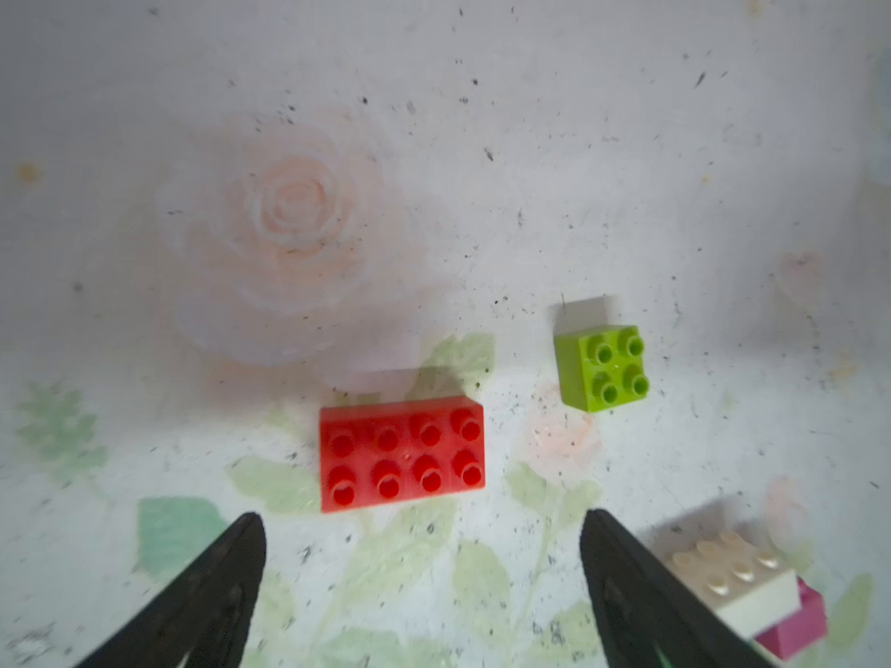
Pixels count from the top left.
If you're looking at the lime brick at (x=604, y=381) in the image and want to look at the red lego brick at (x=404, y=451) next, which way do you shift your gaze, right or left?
Left.
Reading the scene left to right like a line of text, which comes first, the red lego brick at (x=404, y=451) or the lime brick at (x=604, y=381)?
The red lego brick.
